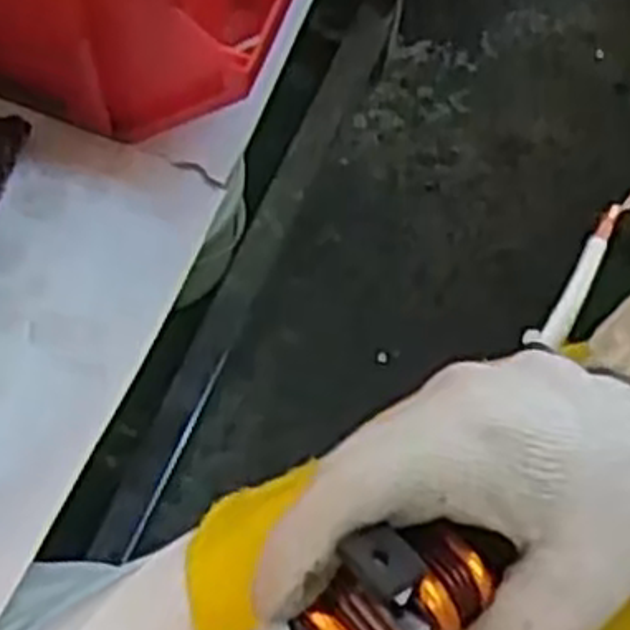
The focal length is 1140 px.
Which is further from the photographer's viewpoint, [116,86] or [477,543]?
[116,86]

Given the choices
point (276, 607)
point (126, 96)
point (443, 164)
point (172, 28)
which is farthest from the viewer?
point (443, 164)

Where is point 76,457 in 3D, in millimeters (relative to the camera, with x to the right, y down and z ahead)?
(-95, 56, 455)

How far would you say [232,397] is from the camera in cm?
129.2

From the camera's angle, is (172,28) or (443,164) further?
(443,164)

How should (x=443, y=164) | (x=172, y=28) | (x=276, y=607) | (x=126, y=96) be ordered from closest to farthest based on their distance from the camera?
(x=276, y=607) < (x=172, y=28) < (x=126, y=96) < (x=443, y=164)

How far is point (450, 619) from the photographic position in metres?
0.33

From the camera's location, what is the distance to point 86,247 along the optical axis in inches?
19.14

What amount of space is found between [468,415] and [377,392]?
0.97 meters

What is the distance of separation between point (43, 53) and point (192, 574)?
0.719 feet

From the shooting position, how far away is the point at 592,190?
136.3 cm

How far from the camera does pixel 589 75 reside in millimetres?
1459

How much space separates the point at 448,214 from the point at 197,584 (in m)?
1.01

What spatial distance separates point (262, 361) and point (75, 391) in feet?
2.73

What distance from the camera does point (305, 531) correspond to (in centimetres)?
32.4

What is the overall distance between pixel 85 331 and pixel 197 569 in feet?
0.38

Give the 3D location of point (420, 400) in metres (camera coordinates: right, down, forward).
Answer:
(0.032, 0.026, 0.353)

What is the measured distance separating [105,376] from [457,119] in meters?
1.04

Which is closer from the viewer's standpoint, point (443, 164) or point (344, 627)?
point (344, 627)

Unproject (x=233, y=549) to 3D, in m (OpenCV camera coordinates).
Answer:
(-0.029, 0.082, 0.409)

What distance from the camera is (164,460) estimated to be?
1.11 meters

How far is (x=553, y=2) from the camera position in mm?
1490

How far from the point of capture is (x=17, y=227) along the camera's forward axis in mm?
487
